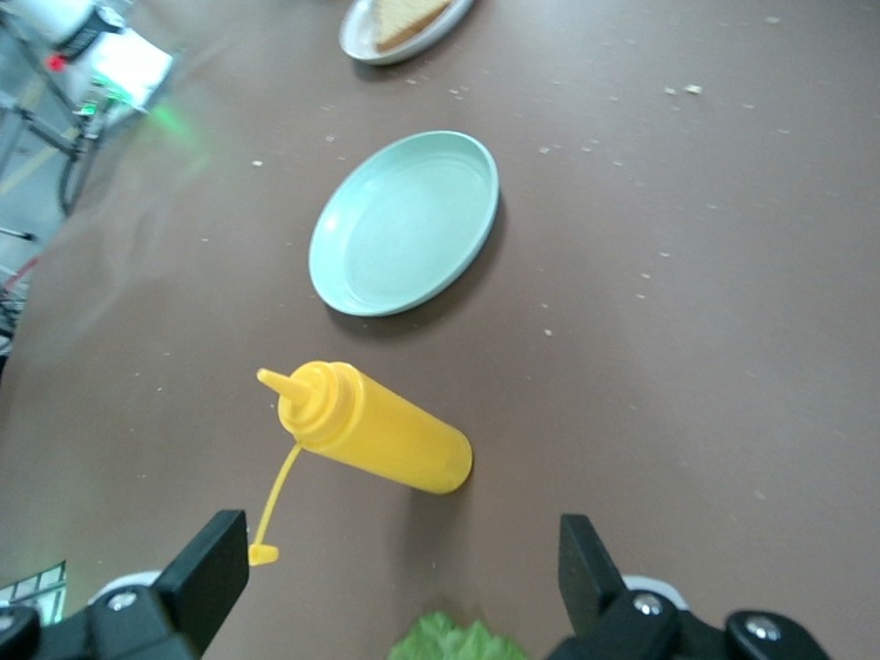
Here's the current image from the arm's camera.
(1) Estimate how much forward motion is left before the fingertips come level with the mint green plate at x=406, y=222. [centimetres] Answer in JSON.
Solution: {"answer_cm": 35.7}
(2) If the gripper moves 6.4 centimetres in the direction it points, is it still short of the green lettuce leaf at x=453, y=641, or not? Answer in JSON.
Solution: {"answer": true}
(3) Fingertips: closer than 20 centimetres to the yellow squeeze bottle at x=380, y=429? Answer in JSON.
Solution: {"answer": true}
(4) Is the green lettuce leaf at x=453, y=641 positioned to the left or right of the gripper in this frame? Answer in JSON.
Solution: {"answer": "right"}
(5) The mint green plate at x=406, y=222 — how much sideways and how much up or down to line up? [centimetres] Answer in JSON. Use signs: + is right and up.
Solution: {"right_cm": -2.1, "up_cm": 12.4}
(6) In the wrist camera's image, what's the vertical gap between the green lettuce leaf at x=453, y=641 and the gripper's pointing direction? [centimetres] Answer in JSON. Positive means up.
Solution: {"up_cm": -13.6}
